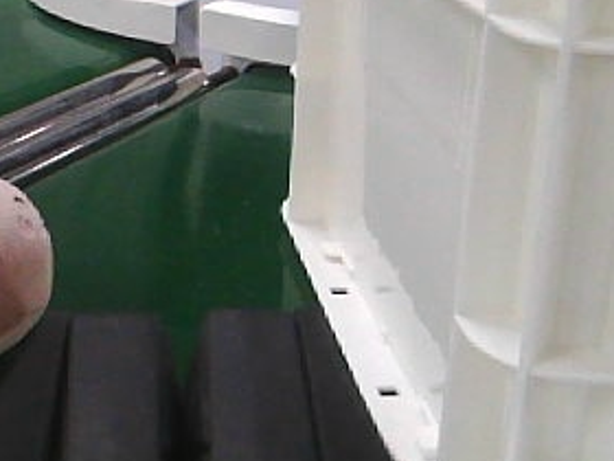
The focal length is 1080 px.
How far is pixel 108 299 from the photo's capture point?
1.603 ft

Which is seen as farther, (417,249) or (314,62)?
(314,62)

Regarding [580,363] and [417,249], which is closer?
[580,363]

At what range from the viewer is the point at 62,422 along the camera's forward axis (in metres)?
0.094

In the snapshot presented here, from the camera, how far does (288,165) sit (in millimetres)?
640

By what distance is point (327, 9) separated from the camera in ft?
1.651

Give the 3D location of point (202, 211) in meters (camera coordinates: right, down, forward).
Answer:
(-0.056, -0.010, 0.579)

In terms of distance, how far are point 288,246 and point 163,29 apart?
0.339 metres

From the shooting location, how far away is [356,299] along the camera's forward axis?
486 millimetres

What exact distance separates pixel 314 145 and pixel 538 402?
0.826ft

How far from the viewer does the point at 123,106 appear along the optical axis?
2.353ft

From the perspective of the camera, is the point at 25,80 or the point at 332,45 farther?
the point at 25,80

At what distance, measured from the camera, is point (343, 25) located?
1.634 feet

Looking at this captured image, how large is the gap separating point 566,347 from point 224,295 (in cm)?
22.2

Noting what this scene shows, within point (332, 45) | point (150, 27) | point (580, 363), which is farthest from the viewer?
point (150, 27)

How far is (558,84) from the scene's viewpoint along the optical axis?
272 mm

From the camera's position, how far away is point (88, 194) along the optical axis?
23.38 inches

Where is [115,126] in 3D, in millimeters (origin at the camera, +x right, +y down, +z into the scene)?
(-125, -67, 695)

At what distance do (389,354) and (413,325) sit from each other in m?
0.016

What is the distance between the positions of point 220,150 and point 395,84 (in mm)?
240

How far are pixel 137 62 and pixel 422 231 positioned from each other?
16.95 inches

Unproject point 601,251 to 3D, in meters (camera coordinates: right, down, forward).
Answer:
(0.076, 0.005, 0.295)

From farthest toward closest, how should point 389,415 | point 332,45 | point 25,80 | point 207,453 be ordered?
point 25,80, point 332,45, point 389,415, point 207,453
